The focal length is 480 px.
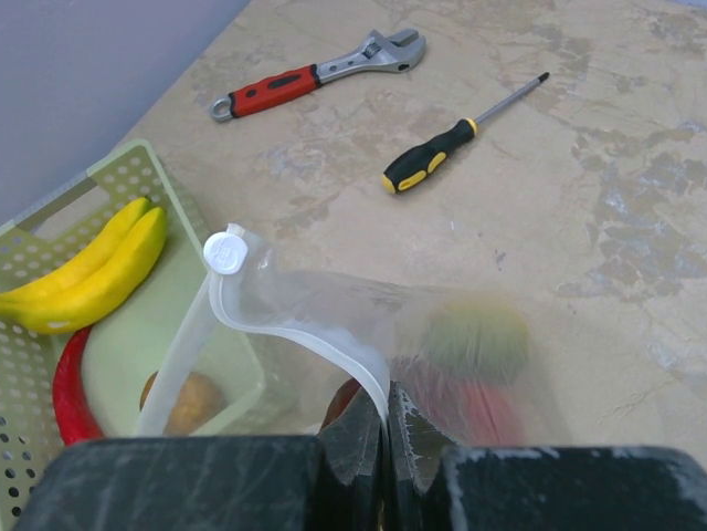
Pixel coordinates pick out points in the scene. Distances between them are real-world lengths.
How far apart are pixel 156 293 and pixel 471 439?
0.332 m

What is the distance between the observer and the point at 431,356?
37.7 cm

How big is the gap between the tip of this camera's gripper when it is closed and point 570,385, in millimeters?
254

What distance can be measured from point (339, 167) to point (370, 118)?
66 millimetres

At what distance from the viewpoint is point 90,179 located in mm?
473

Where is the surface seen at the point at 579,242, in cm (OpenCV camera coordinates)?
(18.9, -1.9, 38.6)

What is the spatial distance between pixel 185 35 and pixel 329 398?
511mm

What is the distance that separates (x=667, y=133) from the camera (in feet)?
1.323

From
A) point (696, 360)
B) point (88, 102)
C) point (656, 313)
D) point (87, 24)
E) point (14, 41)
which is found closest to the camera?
point (696, 360)

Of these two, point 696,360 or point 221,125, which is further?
point 221,125

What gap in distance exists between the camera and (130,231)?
48.2cm

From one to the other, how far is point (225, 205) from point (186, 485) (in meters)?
0.505

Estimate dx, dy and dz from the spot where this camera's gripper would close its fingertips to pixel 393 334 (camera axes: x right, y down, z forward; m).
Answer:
(0.024, 0.019, 0.250)

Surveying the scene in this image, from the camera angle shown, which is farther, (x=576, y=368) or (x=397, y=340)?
(x=397, y=340)

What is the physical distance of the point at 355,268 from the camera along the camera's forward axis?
0.438 meters

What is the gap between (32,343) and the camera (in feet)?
1.577

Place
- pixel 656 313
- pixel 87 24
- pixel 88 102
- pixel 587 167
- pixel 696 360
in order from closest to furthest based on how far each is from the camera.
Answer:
1. pixel 696 360
2. pixel 656 313
3. pixel 587 167
4. pixel 87 24
5. pixel 88 102

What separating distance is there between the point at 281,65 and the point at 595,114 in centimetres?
36.2

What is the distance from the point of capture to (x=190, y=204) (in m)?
0.476

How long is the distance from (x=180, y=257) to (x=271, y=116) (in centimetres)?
18.8

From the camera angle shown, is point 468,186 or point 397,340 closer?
point 397,340

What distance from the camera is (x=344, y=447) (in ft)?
0.286

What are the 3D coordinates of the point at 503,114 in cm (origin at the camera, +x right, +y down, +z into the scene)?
(14.8, -14.9, 46.3)

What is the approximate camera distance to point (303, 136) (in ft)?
1.727

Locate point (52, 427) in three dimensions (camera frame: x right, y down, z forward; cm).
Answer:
(-25.9, 14.0, 43.0)

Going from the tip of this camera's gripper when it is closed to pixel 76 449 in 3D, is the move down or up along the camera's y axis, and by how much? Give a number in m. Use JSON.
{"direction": "up", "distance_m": 0.025}

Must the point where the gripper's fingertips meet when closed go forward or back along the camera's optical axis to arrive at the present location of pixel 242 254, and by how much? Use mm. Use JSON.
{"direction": "forward", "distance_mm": 43}
